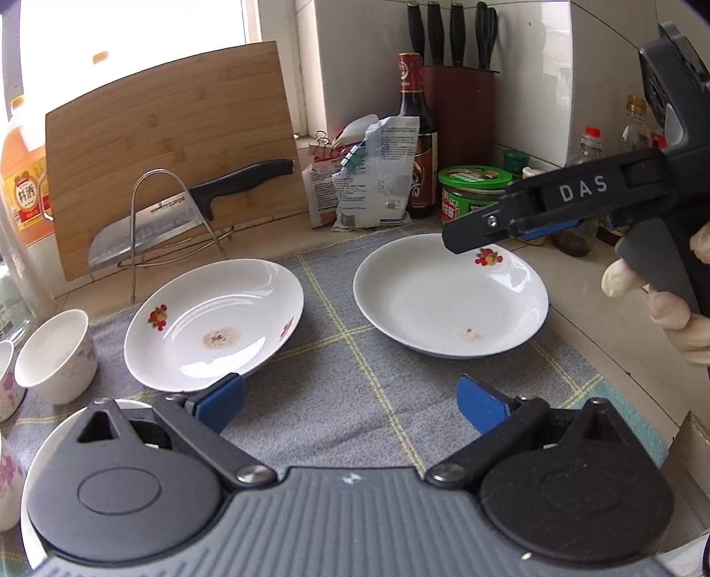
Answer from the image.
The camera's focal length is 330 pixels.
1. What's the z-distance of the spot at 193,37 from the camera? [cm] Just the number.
41.4
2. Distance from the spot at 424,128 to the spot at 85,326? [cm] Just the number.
46.0
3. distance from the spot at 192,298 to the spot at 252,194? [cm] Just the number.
14.5
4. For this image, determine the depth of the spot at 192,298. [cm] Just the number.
33.1
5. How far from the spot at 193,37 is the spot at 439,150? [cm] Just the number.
49.7
